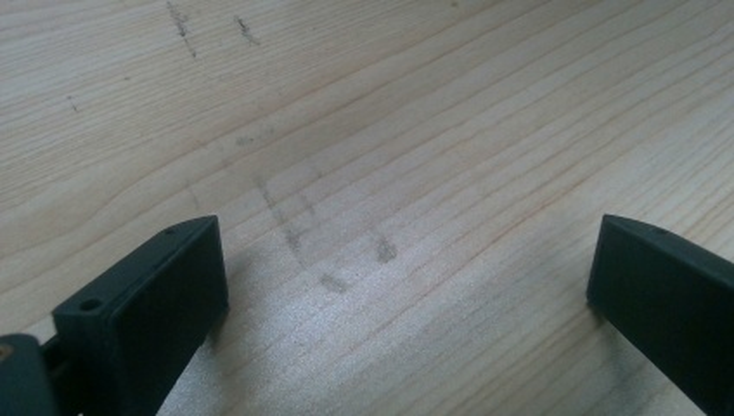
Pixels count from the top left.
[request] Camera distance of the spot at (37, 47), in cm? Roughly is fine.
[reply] approximately 14 cm
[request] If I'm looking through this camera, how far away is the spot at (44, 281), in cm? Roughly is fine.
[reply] approximately 10 cm
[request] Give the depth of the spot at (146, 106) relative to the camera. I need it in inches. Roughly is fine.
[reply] approximately 5 in
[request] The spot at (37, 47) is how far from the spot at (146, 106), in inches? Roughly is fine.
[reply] approximately 2 in
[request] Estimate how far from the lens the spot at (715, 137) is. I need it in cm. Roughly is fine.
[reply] approximately 13 cm
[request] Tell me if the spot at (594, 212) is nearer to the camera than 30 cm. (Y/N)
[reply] Y
